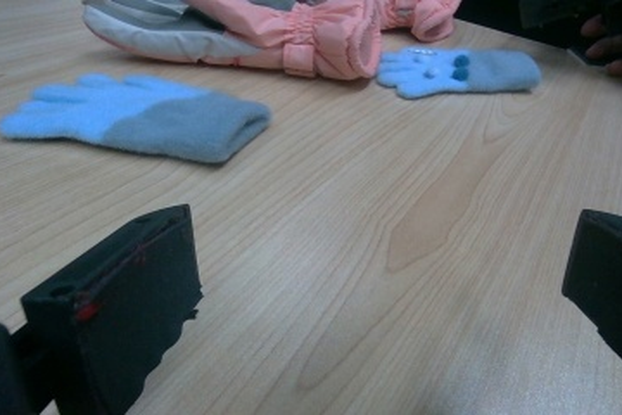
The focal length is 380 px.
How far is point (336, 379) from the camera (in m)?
0.12
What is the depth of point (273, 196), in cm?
18.3
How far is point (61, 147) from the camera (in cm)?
19.6
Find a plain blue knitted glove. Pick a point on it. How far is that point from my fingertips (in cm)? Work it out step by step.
Where the fingertips would meet: pixel (377, 232), depth: about 11.4 cm
Plain blue knitted glove: pixel (135, 121), depth: about 19.9 cm
Forward = object depth - fingertip depth = 19.9 - 11.4 = 8.5 cm
Right of the fingertips: about -12.2 cm
Down from the fingertips: about -5.3 cm
Distance = sqrt(forward^2 + right^2 + down^2) = sqrt(8.5^2 + (-12.2)^2 + (-5.3)^2) = 15.8 cm
